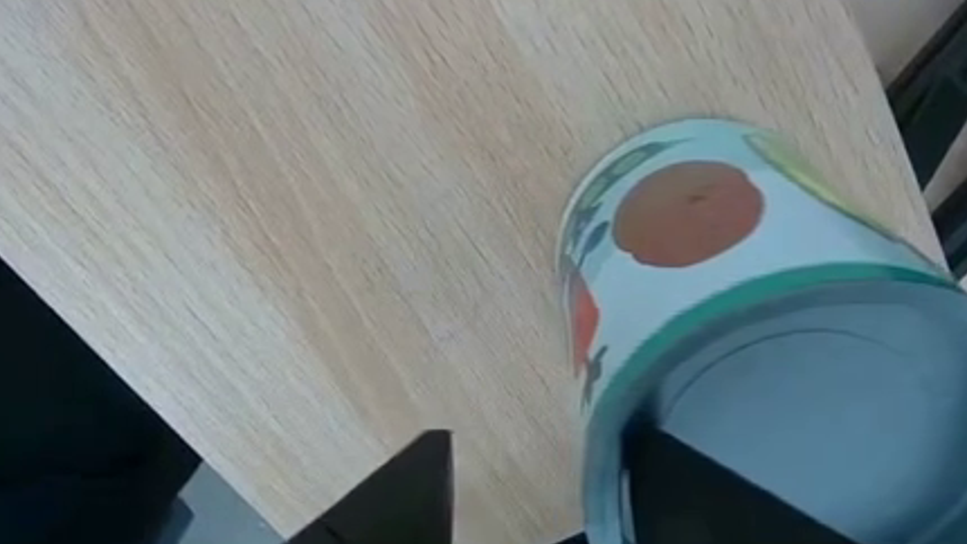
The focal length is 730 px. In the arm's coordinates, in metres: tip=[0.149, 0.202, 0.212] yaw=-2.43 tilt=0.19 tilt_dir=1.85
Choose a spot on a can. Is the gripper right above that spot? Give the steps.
Can: pixel (772, 347)
Spot straight below the gripper: (552, 267)
Error right in the image ≈ 0.031 m
Error up in the image ≈ 0.017 m (measured parallel to the ground, though from here the point appears below the landing spot)
Image right, in the arm's axes = (cos(yaw), sin(yaw)) = (cos(-2.43), sin(-2.43)) = (-0.757, -0.653)
Image up, in the arm's axes = (-sin(yaw), cos(yaw)) = (0.653, -0.757)
Move = error right · image right + error up · image up = 0.031 · (-0.757, -0.653) + 0.017 · (0.653, -0.757) = (-0.012, -0.033) m
Goal = tip + move = (0.149, 0.202) + (-0.012, -0.033) = (0.137, 0.169) m
Length of the move = √((-0.012)² + (-0.033)²) = 0.035 m
Lined up (within 0.02 m)? 0.035 ≥ 0.02, so no
